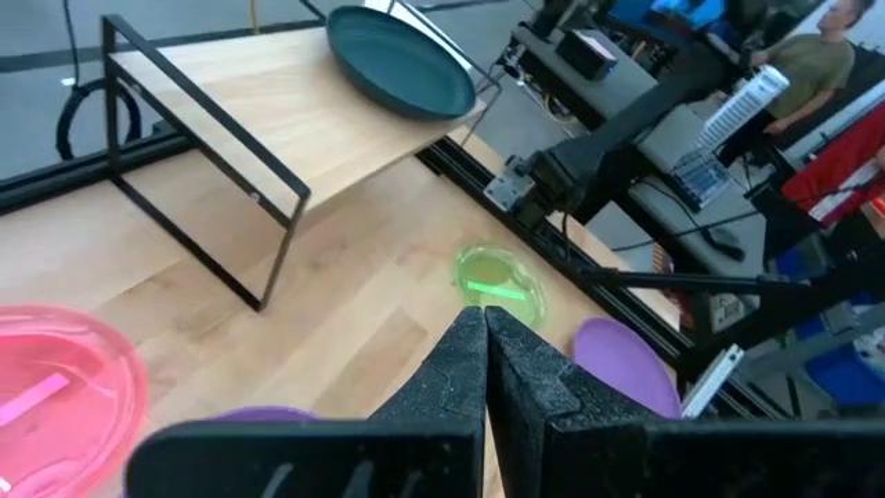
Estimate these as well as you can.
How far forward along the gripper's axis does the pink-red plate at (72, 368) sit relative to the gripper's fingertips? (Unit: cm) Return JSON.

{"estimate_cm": 18.5}

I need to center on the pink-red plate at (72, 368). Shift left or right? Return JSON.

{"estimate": "left"}

